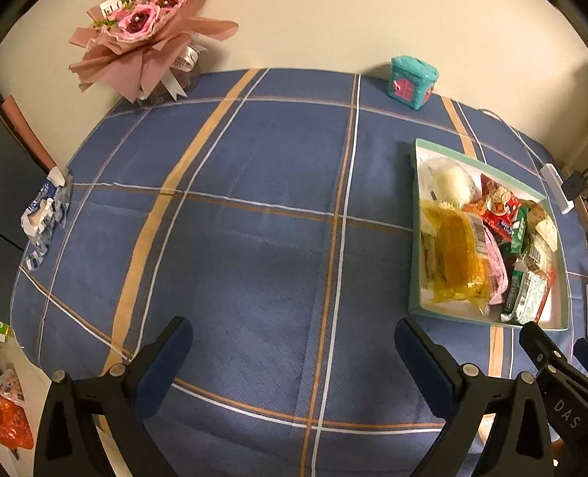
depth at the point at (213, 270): 23.8 cm
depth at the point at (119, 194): 29.9 cm
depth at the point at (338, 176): 28.7 cm
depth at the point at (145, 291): 22.9 cm
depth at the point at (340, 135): 32.2 cm
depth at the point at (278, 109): 35.9 cm
